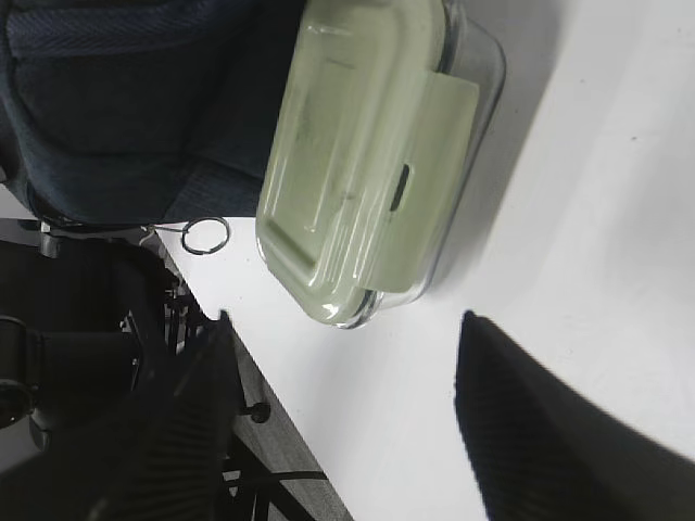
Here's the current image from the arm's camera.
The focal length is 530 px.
Q1. Need depth of pixel (x=584, y=443) from the camera. Tell me briefly.
A1. The range from the camera to pixel (x=584, y=443) is 2.8 inches.

Q2. Next, the distance between pixel (x=365, y=68) and pixel (x=542, y=76). Tell me briefly.
A2. Going straight from pixel (x=365, y=68) to pixel (x=542, y=76) covers 2.8 inches.

Q3. Looking at this photo, what's the depth of pixel (x=429, y=45)? Tell me briefly.
A3. Pixel (x=429, y=45) has a depth from the camera of 7.2 inches.

Q4. Figure out whether pixel (x=232, y=84) or pixel (x=365, y=68) is nearer the camera. Tell me briefly.
A4. Pixel (x=365, y=68) and pixel (x=232, y=84) differ in depth, and the closer of them is pixel (x=365, y=68).

